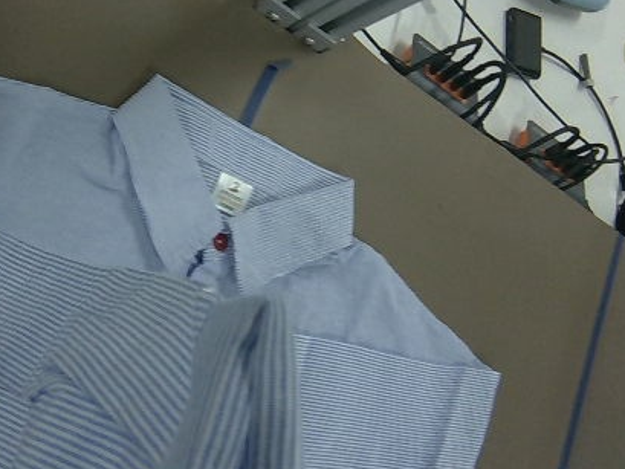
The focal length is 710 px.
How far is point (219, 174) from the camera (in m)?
0.477
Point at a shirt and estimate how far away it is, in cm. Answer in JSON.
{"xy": [100, 184], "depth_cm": 43.7}
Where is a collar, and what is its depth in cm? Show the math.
Pixel: (297, 220)
Endpoints: (182, 269), (256, 133)
Size in the image = sqrt((256 - 182)^2 + (269 - 133)^2) = 155 px
Physical size: about 10.8 cm
Distance from the camera = focal length * physical size / size in the image = 710 * 10.8 / 155 = 49.5 cm
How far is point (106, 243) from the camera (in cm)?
43.5
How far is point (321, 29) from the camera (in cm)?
50.2
